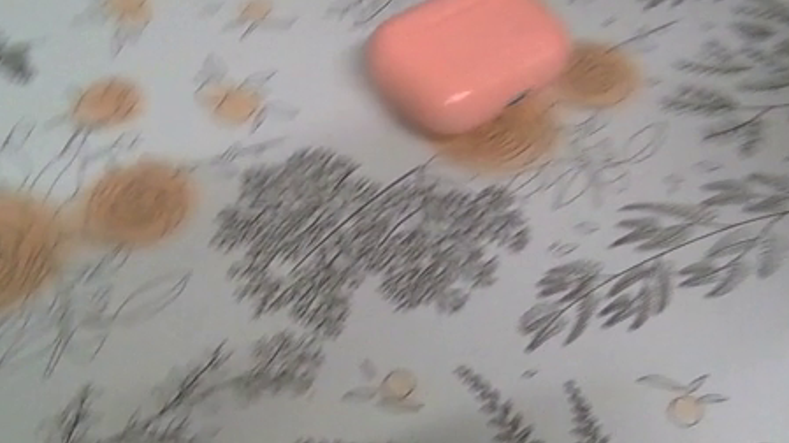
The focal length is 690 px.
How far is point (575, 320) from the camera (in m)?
0.184
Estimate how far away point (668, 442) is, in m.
0.170
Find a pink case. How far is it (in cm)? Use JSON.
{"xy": [468, 51], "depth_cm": 20.0}
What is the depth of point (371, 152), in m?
0.205
